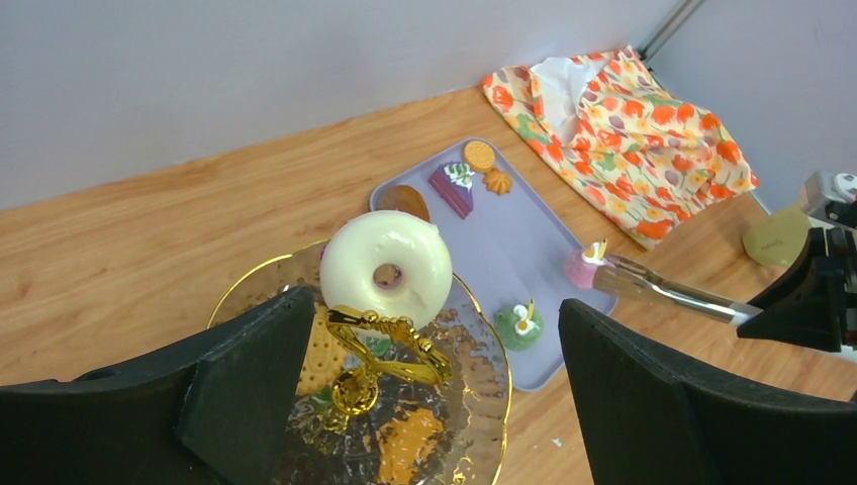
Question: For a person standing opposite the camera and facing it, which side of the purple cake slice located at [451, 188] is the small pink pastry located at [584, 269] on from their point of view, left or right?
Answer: Left.

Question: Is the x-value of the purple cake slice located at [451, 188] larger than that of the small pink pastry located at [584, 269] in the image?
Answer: No.

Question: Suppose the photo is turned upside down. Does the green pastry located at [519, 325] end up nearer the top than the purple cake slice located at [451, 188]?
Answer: Yes.

